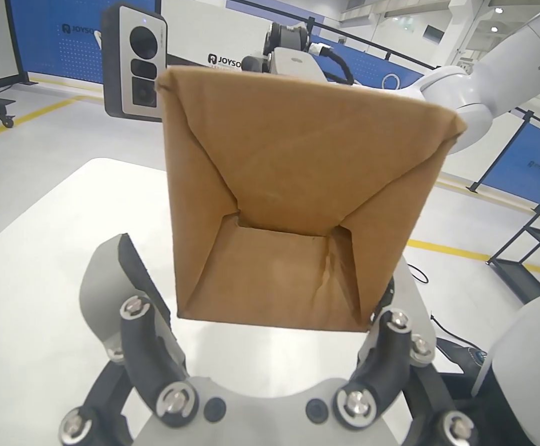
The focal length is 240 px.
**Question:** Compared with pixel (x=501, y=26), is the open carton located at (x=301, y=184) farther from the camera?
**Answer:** no

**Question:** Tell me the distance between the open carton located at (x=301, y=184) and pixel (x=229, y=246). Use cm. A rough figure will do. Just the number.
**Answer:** 4

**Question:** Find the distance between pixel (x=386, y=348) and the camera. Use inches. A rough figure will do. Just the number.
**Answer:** 3

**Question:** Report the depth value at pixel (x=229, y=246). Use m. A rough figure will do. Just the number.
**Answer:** 0.09

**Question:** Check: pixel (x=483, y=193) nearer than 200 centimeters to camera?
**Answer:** no

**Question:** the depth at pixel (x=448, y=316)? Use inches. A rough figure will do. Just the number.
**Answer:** 52

